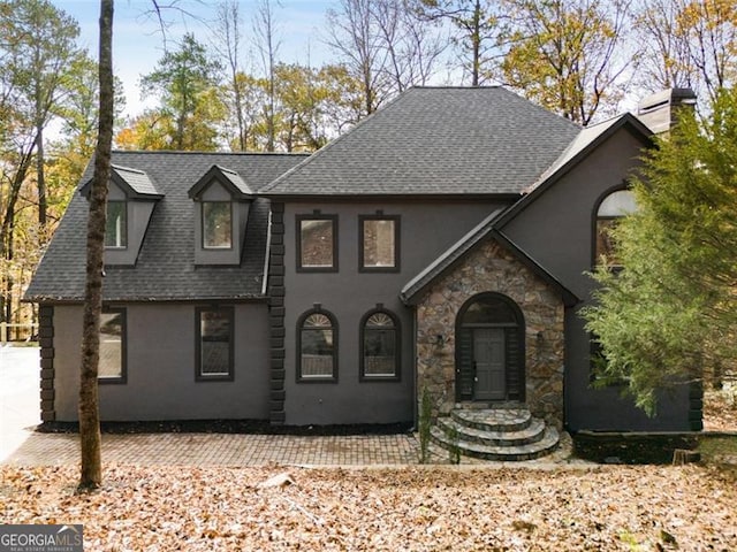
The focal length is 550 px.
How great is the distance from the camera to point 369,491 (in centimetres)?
812

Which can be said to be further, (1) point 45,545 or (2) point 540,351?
(2) point 540,351

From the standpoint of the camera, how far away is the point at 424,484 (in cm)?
876

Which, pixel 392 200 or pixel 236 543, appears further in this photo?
pixel 392 200

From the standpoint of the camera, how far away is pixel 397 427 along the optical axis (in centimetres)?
1302

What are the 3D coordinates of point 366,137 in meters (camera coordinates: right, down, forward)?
(-0.05, -3.71, 14.61)

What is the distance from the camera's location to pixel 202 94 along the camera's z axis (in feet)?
96.0

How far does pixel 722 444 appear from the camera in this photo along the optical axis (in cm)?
1197

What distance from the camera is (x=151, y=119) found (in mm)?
30594

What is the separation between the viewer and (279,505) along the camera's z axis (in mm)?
6949

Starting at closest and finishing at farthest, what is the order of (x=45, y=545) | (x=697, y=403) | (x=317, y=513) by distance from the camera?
(x=45, y=545), (x=317, y=513), (x=697, y=403)

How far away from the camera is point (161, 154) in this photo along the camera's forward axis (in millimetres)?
16562

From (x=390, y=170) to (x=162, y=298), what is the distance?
6413 mm

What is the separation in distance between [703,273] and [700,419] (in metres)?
6.01

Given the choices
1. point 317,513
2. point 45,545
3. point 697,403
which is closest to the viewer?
point 45,545

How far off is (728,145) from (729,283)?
2153mm

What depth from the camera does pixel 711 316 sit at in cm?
848

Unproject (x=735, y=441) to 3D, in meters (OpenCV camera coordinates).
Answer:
(8.22, 3.71, 12.25)

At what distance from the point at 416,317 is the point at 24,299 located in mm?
9169

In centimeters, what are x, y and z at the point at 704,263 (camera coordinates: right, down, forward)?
(518, -19, 843)

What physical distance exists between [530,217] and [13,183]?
88.2 ft

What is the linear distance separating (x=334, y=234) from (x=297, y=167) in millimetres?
1924

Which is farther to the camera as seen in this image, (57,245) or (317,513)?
(57,245)
